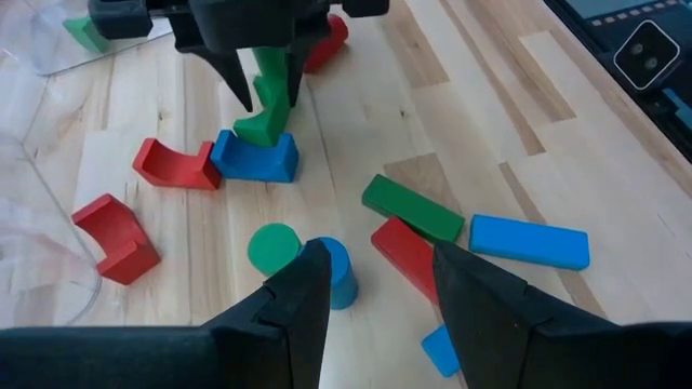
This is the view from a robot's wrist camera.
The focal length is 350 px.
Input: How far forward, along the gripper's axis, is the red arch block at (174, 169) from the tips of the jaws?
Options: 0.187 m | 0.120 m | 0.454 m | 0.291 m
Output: 0.187 m
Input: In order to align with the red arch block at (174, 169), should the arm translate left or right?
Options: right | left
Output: left
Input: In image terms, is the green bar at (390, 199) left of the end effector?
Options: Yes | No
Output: No
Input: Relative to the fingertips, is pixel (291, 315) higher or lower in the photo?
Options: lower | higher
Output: lower
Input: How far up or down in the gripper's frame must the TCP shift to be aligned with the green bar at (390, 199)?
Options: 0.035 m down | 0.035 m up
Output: 0.035 m down
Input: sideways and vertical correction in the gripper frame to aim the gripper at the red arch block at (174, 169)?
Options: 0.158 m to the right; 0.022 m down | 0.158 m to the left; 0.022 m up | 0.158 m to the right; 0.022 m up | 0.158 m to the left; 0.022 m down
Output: 0.158 m to the left; 0.022 m down
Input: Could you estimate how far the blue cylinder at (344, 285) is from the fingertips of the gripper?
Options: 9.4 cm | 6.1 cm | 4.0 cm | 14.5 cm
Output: 9.4 cm
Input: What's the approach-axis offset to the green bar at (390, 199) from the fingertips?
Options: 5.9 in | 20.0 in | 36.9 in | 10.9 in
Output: 5.9 in
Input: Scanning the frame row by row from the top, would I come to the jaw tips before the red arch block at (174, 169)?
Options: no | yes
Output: no
